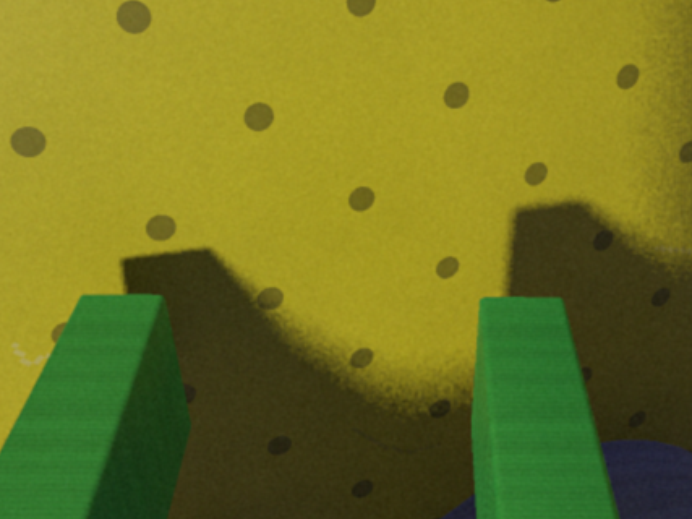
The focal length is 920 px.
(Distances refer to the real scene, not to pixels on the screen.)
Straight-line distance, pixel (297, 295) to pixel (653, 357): 6.4 cm.
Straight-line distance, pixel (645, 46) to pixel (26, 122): 7.6 cm.
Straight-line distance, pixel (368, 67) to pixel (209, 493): 6.5 cm.
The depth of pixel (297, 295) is 12.2 cm.
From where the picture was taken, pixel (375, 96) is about 11.1 cm away.
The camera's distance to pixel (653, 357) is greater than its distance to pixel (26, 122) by 4.8 cm.
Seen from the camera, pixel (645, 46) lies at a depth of 11.9 cm.
